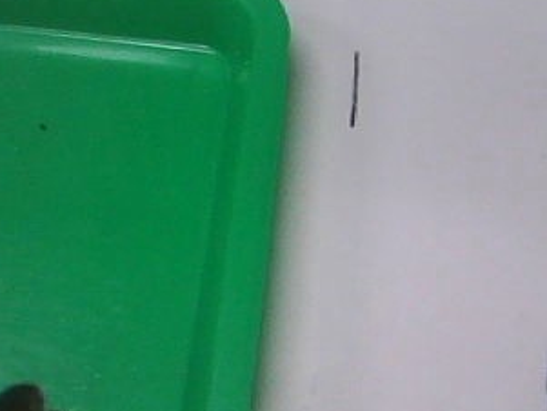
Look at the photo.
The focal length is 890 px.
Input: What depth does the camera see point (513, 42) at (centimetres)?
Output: About 39.0 centimetres.
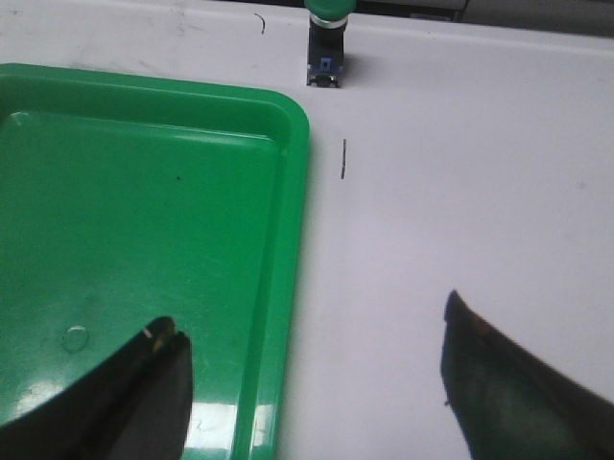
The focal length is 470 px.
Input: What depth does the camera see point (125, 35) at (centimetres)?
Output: About 42.3 centimetres.
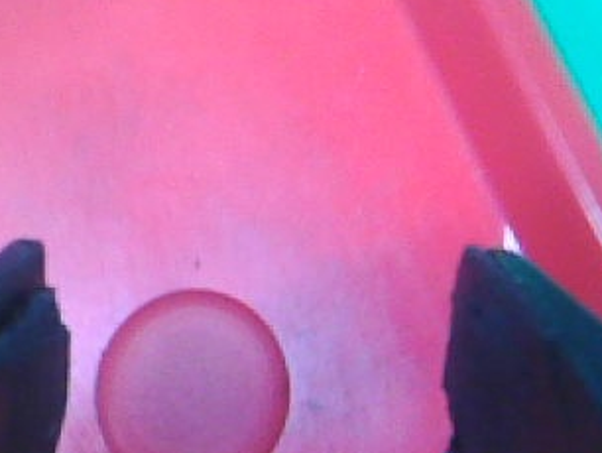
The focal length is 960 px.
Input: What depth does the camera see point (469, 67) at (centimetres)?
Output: About 28.3 centimetres.
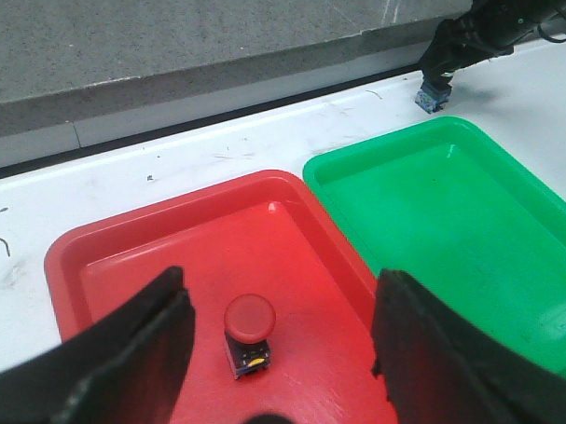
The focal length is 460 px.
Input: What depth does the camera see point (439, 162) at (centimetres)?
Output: About 58.2 centimetres.
